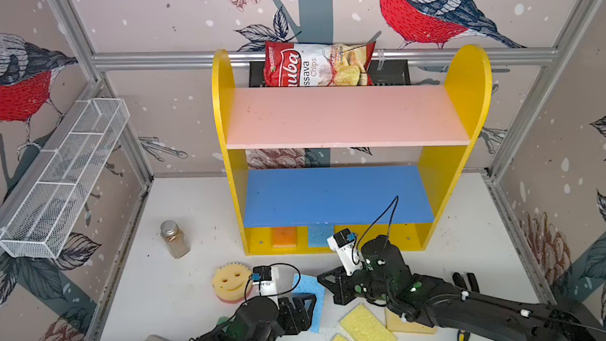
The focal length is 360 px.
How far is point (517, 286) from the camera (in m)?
0.976
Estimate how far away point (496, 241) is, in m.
1.060
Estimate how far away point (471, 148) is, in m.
0.743
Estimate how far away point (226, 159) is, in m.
0.747
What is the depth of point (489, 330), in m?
0.527
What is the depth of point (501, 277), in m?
0.962
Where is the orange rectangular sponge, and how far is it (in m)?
(283, 237), 1.045 m
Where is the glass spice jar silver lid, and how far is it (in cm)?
(177, 243), 98.3 cm
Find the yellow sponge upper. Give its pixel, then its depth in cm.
(362, 325), 88.8 cm
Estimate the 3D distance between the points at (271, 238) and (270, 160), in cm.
31.1
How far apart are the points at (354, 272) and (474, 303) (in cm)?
25.3
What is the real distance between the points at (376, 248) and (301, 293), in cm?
23.3
